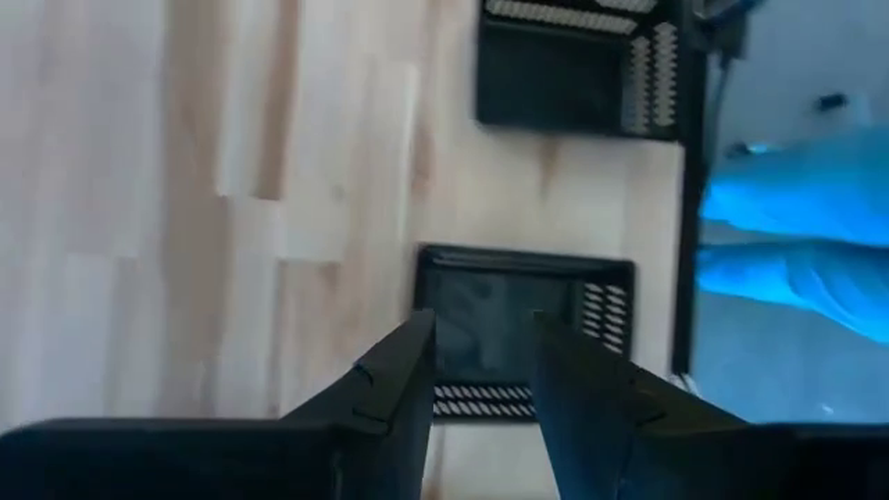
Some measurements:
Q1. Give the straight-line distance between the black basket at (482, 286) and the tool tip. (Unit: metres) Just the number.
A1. 0.236

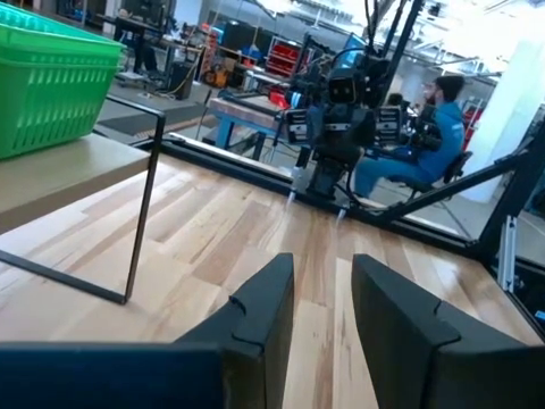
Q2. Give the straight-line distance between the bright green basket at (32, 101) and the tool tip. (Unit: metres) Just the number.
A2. 0.186

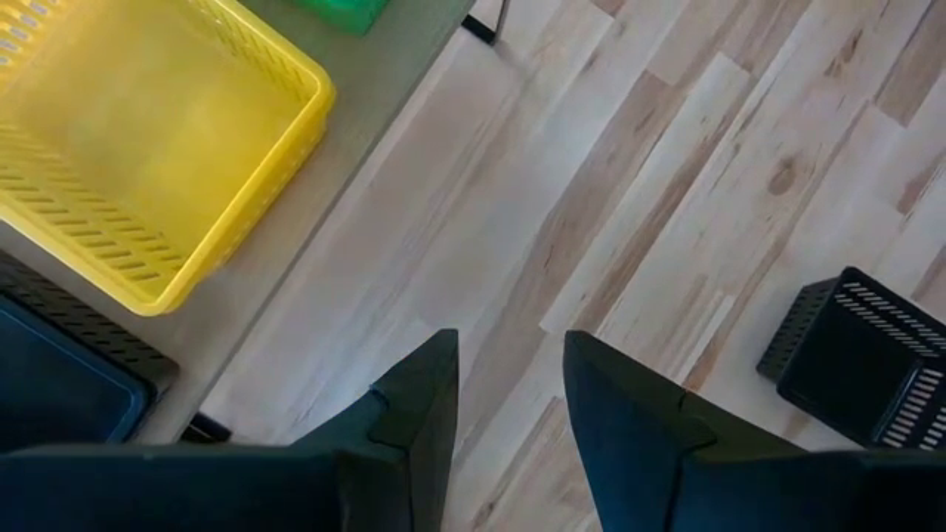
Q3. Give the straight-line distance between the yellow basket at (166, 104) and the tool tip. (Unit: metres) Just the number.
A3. 0.234

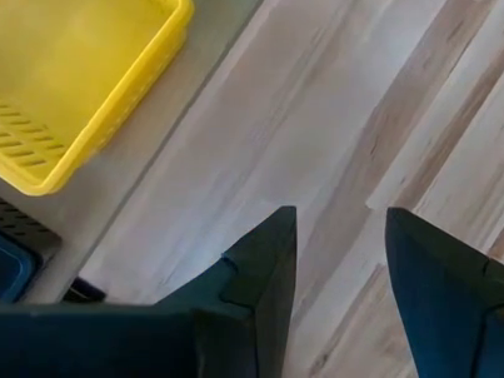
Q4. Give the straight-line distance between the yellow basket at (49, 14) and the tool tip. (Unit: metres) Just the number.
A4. 0.234

